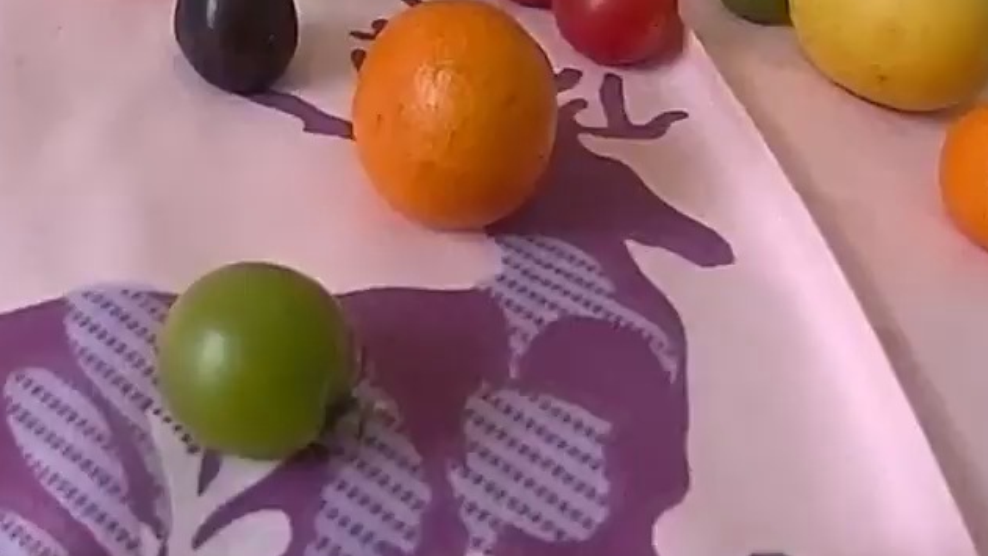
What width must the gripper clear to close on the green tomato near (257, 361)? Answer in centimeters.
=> 2.9 centimeters or so.
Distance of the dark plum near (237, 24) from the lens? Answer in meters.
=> Depth: 0.236 meters.
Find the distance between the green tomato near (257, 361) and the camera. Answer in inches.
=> The depth is 6.3 inches.
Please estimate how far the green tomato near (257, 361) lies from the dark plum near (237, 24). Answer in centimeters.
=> Close to 10.0 centimeters.
